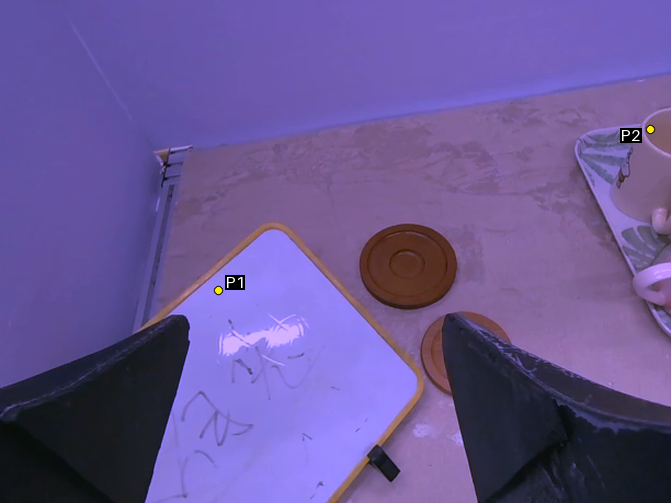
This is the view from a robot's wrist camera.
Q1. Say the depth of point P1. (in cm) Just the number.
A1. 35.5

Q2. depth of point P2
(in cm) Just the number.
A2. 44.3

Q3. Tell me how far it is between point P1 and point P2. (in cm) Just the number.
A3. 46.8

